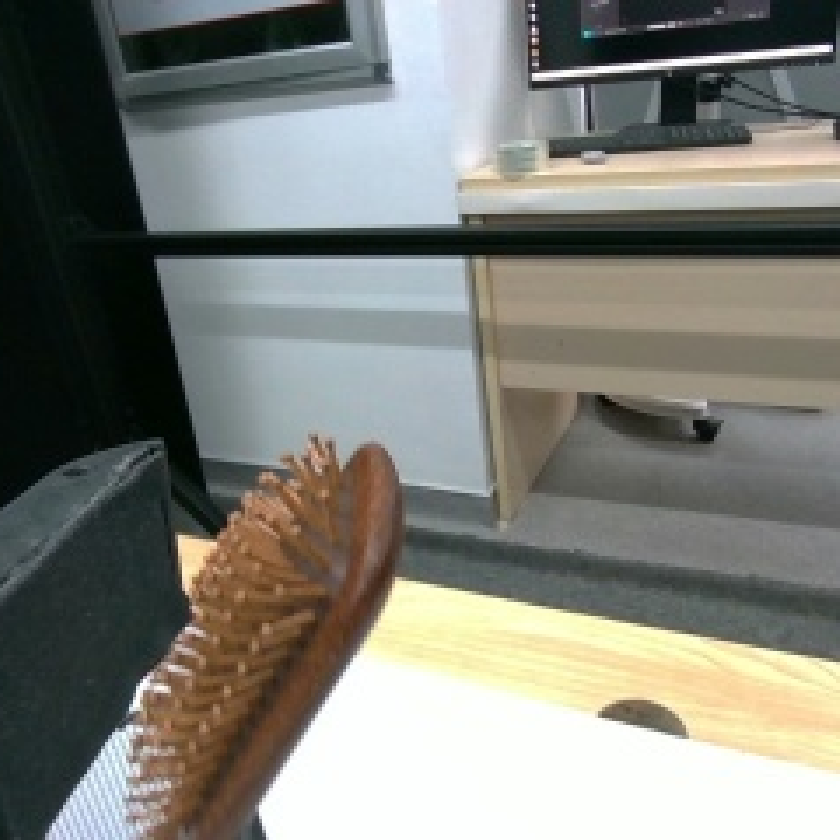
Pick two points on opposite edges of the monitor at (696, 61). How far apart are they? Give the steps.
Physical size ≈ 58.4 cm
Edges: (530, 61), (831, 61)
Size in the image = 831 − 530 = 301 px
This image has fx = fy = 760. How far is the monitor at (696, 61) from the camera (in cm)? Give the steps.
Depth = focal length × physical size / size in the image = 760 × 58.4 / 301 = 147.5 cm
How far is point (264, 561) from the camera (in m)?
0.196
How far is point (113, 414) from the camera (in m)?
1.522
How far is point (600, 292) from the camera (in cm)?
137.5
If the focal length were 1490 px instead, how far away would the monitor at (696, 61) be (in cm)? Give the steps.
Depth = focal length × physical size / size in the image = 1490 × 58.4 / 301 = 289.1 cm
